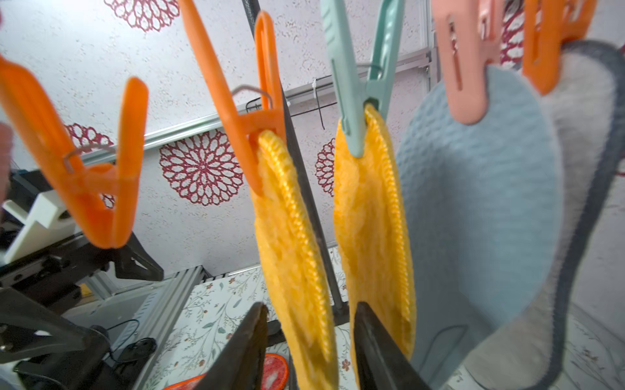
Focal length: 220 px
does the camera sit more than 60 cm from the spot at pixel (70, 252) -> no
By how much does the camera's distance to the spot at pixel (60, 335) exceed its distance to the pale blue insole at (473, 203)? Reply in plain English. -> Estimated 7.7 cm.
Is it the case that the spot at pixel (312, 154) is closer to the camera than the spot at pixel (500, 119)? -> no
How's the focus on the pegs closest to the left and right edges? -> Soft, noticeably blurry
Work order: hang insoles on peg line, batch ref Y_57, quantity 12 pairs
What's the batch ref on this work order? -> Y_57
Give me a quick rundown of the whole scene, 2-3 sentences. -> Several soft, flat pieces that look like insoles or pads hang from plastic clothespegs: two fuzzy yellow ones, a pale blue one and a whitish one with a dark edge. Dark gripper jaws reach in from the bottom, and more robot hardware is visible at the left. Behind is a white surface with dark red lacy circle patterns, plus a metal rail.
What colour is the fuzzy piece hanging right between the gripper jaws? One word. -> Yellow
